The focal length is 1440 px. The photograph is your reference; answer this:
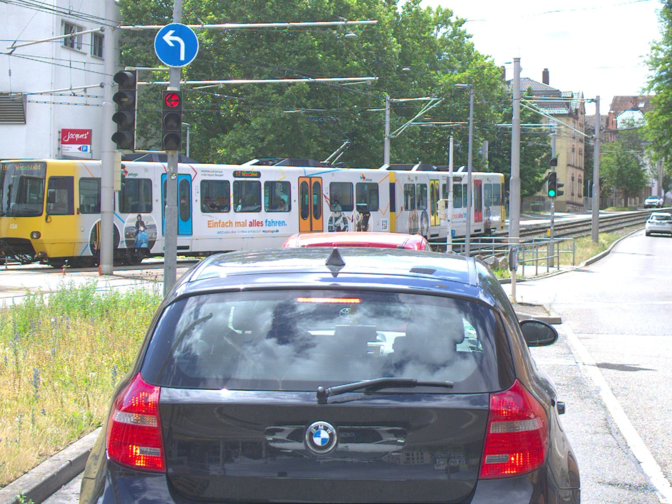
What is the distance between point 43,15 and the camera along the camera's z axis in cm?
6888

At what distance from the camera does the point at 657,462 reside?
31.1ft

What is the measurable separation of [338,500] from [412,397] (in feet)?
1.26

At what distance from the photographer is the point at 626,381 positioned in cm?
1450

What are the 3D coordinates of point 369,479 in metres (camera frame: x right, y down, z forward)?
(0.10, 0.68, 4.35)

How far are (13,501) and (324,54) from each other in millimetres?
66042

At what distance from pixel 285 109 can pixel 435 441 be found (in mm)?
66735

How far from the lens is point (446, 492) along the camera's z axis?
4.30m

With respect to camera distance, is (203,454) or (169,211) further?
(169,211)

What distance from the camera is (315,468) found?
14.2 ft

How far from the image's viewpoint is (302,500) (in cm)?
439

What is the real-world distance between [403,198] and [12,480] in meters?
50.9

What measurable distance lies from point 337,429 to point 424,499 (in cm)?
33

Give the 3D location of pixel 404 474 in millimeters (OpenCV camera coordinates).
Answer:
(209, 674, 4383)

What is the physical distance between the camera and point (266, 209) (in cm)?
5209

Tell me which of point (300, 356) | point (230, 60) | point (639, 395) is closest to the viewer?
point (300, 356)

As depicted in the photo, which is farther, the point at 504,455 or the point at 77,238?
the point at 77,238

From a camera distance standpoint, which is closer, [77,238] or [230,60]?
[77,238]

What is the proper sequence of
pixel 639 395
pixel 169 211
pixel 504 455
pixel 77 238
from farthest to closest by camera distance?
pixel 169 211, pixel 77 238, pixel 639 395, pixel 504 455

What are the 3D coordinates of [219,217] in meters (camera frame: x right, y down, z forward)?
(-4.01, -1.18, 49.63)

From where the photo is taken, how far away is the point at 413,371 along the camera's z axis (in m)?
5.03

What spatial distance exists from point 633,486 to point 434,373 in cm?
401

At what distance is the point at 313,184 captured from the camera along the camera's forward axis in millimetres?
53741
